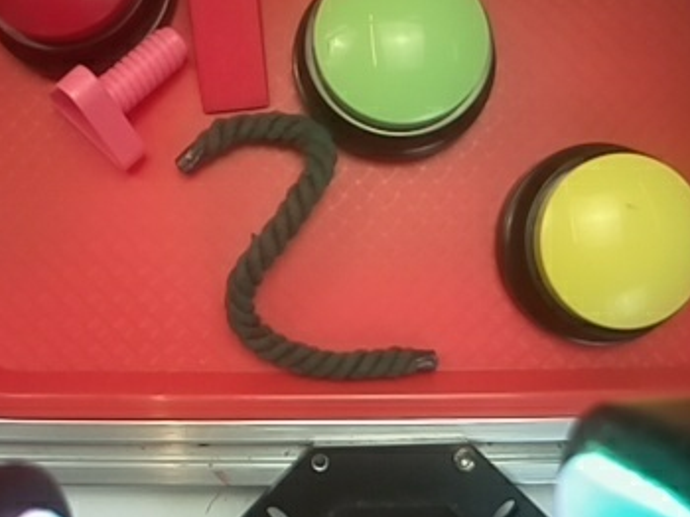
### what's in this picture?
a red surface with a dark piece of rope, some round coloured buttons, a pink plastic bolt and a red block, with part of a gripper at the bottom edge.

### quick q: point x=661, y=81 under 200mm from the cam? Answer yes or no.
No.

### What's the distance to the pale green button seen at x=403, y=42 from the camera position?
254mm.

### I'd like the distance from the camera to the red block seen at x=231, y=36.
278mm.

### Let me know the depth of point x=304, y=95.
277mm.

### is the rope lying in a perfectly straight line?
no, the rope is curved, a bit like a 2 or a backwards s.

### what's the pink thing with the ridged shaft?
a plastic toy bolt

